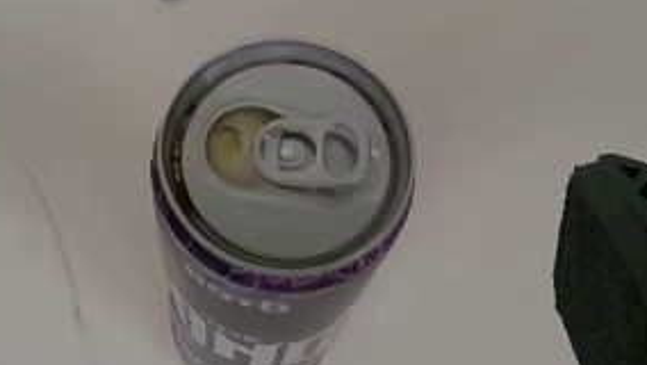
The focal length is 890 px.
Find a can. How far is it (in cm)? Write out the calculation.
Pixel: (285, 147)
Opposite edges: (156, 143), (368, 277)
Apparent span = sqrt((368 - 156)^2 + (277 - 143)^2) = 251 px
True span: about 5.1 cm
Distance = focal length * true span / apparent span = 890 * 5.1 / 251 = 18.1 cm
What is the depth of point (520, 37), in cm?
38.1
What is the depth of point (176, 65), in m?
0.359
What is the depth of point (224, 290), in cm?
18.5
